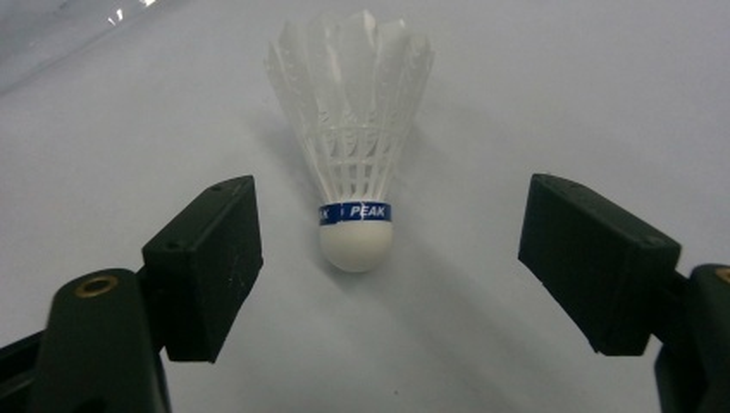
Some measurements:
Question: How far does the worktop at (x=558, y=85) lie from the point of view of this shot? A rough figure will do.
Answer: 18cm

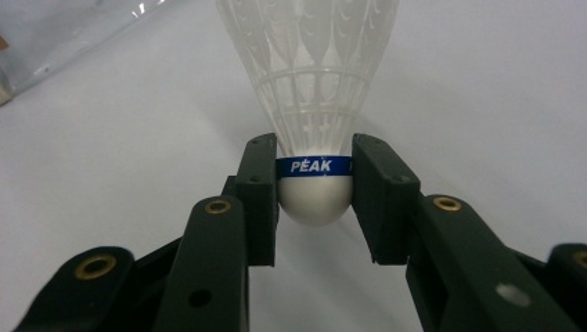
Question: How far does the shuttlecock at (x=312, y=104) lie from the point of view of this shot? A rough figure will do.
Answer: 10cm

